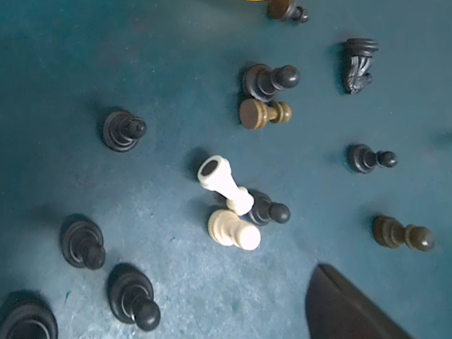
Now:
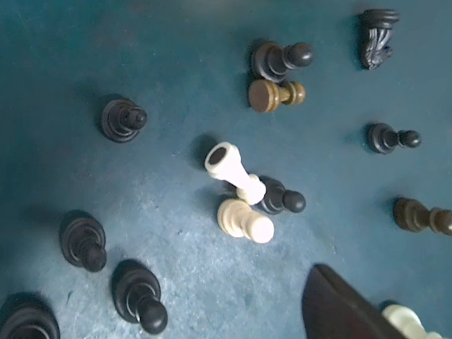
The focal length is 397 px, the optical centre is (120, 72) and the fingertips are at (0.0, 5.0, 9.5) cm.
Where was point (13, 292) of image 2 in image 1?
[14, 289]
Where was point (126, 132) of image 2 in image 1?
[125, 142]
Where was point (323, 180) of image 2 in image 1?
[307, 195]
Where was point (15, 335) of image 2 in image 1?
[16, 328]
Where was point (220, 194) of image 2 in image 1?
[211, 204]
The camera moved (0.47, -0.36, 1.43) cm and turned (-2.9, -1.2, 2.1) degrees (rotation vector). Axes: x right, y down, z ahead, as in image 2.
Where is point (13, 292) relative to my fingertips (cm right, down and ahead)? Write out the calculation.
Match in image 1: (14, 289)
Lens distortion: small
With the camera's turn undone = (14, 289) rotated by (2.9, 1.2, -2.1) degrees = (33, 266)
Disparity in y = 266 − 292 = -26 px
Pixels from centre = 266 − 72 = 194 px
Depth = (focal length × move down − pixels from centre × move ahead) / disparity = (397 × (-0.36) − 194 × 1.43) / (-26) = (-142.92 − 277.42) / (-26) = -420.34 / (-26) = 16.2 cm
Right of the camera ≈ -4.4 cm
Down from the camera ≈ 8.4 cm
From the fingertips = (right, down, depth) − fingertips = (-4.4, 8.4, 16.2) − (0.0, 5.0, 9.5) = (-4.4, 3.4, 6.7) cm
Would closing now pinch that exact spot? no
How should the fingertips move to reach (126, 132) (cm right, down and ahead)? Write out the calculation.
Match in image 1: (125, 142)
Lens distortion: small, but non-square pixels can throw off triangulation
Depth ≈ 17.6 cm
Right of the camera ≈ 0.2 cm
Down from the camera ≈ 2.5 cm
From the fingertips = (right, down, depth) − fingertips = (0.2, 2.5, 17.6) − (0.0, 5.0, 9.5) = (0.2, -2.5, 8.1) cm
Would closing now pinch that exact spot? no
